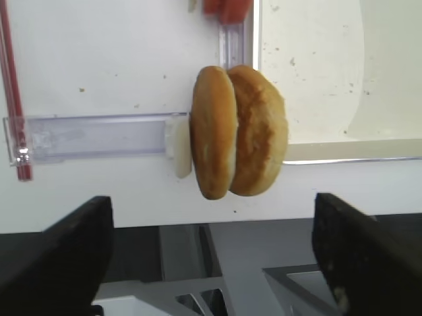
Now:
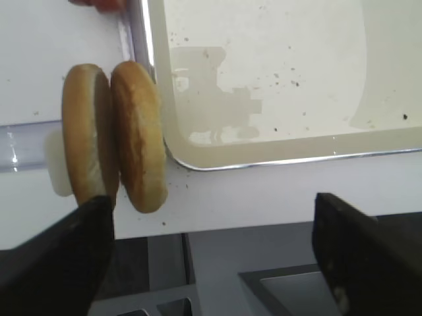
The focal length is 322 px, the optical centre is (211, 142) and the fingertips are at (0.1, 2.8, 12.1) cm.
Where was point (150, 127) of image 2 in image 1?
[279, 121]
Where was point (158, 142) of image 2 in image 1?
[285, 134]
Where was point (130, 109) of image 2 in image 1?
[255, 106]
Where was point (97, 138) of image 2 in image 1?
[236, 128]
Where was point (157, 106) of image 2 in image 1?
[282, 104]
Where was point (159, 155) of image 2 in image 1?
[284, 145]
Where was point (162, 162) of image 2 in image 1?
[285, 152]
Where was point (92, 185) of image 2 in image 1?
[229, 166]
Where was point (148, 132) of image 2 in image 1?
[277, 125]
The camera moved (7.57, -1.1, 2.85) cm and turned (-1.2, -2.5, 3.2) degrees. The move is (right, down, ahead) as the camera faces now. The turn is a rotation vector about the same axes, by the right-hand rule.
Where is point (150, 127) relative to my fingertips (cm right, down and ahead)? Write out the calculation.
Same point in image 1: (279, 121)
Lens distortion: small
Corrected for the turn = (279, 121) rotated by (1.2, 2.5, -3.2) degrees = (292, 110)
Shift in x = 292 - 150 = 142 px
Pixels from centre = 292 - 211 = 81 px
Depth = (focal length × move right - pixels from centre × move ahead) / shift = (322 × 7.57 - 81 × 2.85) / 142 = (2437.54 - 230.85) / 142 = 2206.69 / 142 = 15.5 cm
Right of the camera = (x - centre x) × depth / focal length = (150 - 211) × 15.5 / 322 = -2.9 cm
Down from the camera = (y - centre y) × depth / focal length = (127 - 142) × 15.5 / 322 = -0.7 cm
Offset = (right, down, depth) - fingertips = (-2.9, -0.7, 15.5) - (0.1, 2.8, 12.1) = (-3.0, -3.5, 3.4) cm
Between the fingers? no
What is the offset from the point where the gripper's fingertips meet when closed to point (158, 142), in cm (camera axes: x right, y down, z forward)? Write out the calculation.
Same point in image 1: (285, 134)
Lens distortion: small
Corrected for the turn = (285, 134) rotated by (1.2, 2.5, -3.2) degrees = (299, 123)
Shift in x = 299 - 158 = 141 px
Pixels from centre = 299 - 211 = 88 px
Depth = (focal length × move right - pixels from centre × move ahead) / shift = (322 × 7.57 - 88 × 2.85) / 141 = (2437.54 - 250.8) / 141 = 2186.74 / 141 = 15.5 cm
Right of the camera = (x - centre x) × depth / focal length = (158 - 211) × 15.5 / 322 = -2.6 cm
Down from the camera = (y - centre y) × depth / focal length = (142 - 142) × 15.5 / 322 = 0.0 cm
Offset = (right, down, depth) - fingertips = (-2.6, 0.0, 15.5) - (0.1, 2.8, 12.1) = (-2.7, -2.8, 3.4) cm
Between the fingers? no
